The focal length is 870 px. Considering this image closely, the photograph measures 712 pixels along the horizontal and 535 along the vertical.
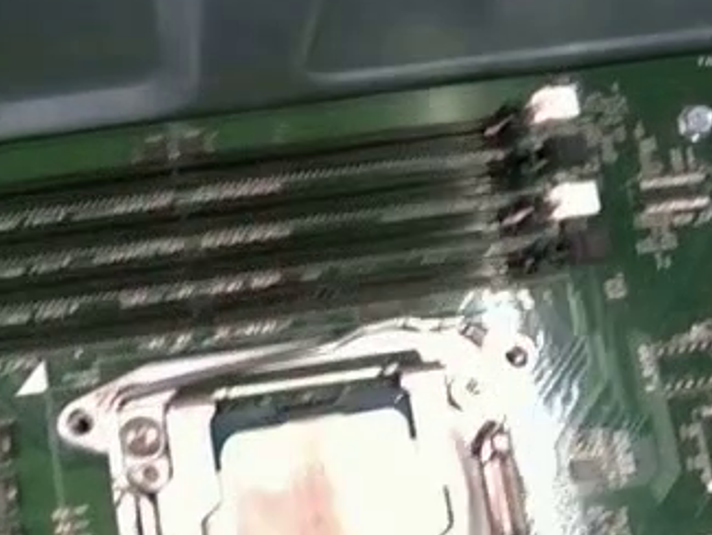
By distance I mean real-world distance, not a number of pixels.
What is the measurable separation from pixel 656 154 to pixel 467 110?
45mm

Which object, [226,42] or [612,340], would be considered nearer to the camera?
[226,42]

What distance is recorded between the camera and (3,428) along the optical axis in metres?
0.172

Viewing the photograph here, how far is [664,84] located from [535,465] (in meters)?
0.093

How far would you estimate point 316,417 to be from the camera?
0.583 ft

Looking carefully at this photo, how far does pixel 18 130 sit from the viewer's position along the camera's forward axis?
0.600ft

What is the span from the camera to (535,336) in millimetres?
197

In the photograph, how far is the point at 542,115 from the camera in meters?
0.189

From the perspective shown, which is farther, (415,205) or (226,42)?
(415,205)

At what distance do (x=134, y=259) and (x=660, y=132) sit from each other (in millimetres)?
123

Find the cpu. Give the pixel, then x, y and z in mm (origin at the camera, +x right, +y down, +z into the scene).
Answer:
(327, 522), at (-6, 51, 174)

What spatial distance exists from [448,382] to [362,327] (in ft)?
0.069

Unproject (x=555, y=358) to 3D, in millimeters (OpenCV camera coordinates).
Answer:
(43, 20, 197)

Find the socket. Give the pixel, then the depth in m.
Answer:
(143, 509), 0.170 m

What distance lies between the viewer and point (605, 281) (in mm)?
203

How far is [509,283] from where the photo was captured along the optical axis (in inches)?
7.78

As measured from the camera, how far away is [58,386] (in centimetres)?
17.6

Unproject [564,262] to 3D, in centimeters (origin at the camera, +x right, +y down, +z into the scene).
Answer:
(4.2, -0.1, 18.9)
